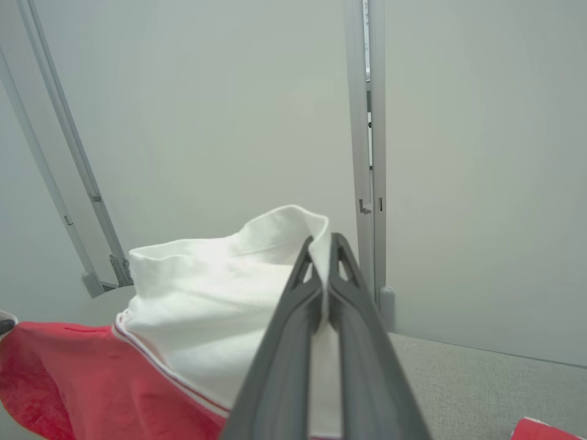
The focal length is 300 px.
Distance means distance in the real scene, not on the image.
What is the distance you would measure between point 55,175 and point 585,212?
4.738 ft

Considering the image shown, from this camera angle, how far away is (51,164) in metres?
1.017

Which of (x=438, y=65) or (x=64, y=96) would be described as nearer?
(x=438, y=65)

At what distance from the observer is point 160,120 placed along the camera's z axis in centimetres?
84.8

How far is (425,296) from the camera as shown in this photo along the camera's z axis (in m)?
0.731

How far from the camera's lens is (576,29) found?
42.8cm

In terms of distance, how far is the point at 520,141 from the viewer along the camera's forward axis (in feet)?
1.714

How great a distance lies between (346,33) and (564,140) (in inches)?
17.63

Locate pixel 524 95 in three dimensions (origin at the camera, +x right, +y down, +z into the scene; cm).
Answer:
(40.7, -22.0, 49.4)

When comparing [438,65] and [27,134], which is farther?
[27,134]

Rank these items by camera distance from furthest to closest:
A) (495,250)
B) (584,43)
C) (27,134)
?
(27,134), (495,250), (584,43)

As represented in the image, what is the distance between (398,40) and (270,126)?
0.327m

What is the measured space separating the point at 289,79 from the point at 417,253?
1.627 ft

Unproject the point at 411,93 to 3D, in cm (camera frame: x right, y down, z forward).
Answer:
(23.1, -24.8, 57.1)

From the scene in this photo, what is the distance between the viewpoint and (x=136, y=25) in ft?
2.492

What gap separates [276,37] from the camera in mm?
640

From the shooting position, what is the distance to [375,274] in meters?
0.765

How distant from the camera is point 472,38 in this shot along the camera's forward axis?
1.626 feet

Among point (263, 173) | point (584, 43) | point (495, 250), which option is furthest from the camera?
point (263, 173)

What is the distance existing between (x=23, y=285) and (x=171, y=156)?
62.0 centimetres

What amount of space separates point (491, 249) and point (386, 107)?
37.7 cm

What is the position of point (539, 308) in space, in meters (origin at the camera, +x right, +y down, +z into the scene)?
(0.547, 0.197, 0.624)
